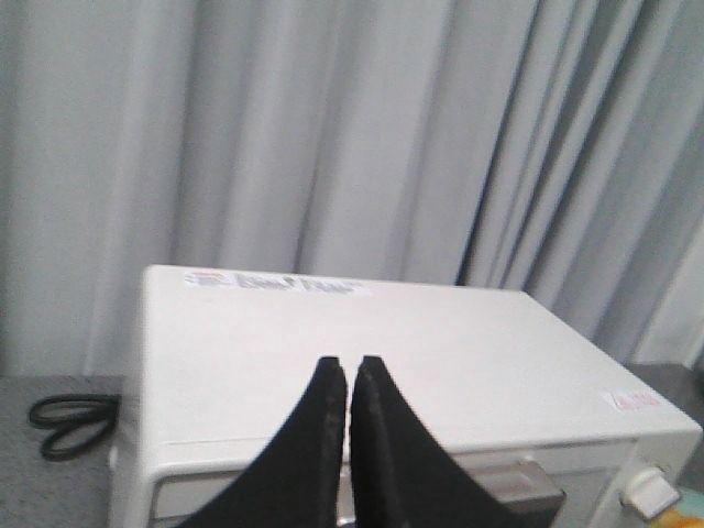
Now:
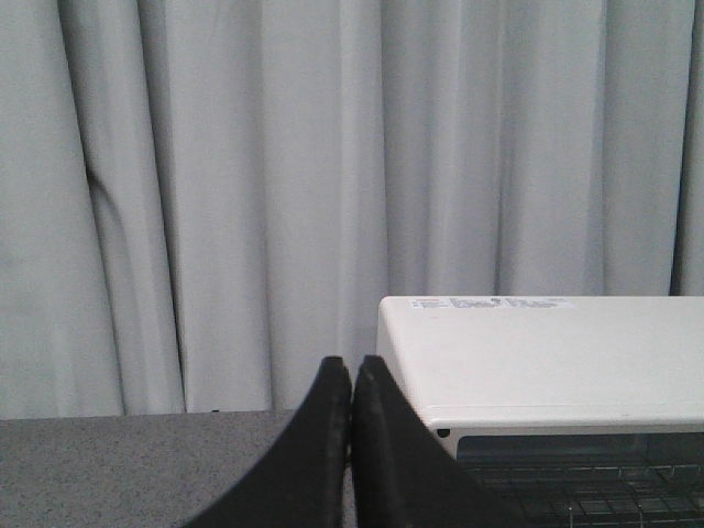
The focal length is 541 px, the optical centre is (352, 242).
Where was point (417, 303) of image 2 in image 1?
[193, 277]
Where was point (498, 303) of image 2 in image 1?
[291, 284]
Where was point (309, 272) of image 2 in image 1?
[67, 211]
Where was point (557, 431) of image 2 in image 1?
hidden
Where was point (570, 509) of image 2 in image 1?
hidden
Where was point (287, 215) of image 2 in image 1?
[42, 133]
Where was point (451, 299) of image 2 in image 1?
[237, 275]
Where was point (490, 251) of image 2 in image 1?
[296, 217]
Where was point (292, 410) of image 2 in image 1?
[23, 379]
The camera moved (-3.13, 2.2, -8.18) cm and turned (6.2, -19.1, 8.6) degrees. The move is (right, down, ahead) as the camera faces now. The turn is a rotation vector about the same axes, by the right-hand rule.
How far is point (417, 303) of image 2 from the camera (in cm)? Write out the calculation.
Match in image 1: (193, 277)
Lens distortion: small
With the camera's turn undone = (193, 277) rotated by (-6.2, 19.1, -8.6) degrees = (387, 344)
Parallax in y = 344 - 303 = 41 px
Pixels from centre = 344 - 242 = 102 px
Depth = (focal length * move down - pixels from centre * move ahead) / parallax = (541 * 2.2 - 102 * (-8.18)) / 41 = (1190.2 - (-834.36)) / 41 = 2024.56 / 41 = 49.4 cm
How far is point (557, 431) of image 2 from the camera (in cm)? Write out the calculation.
Match in image 1: hidden, so can't triangulate
Estimated depth: about 31.6 cm
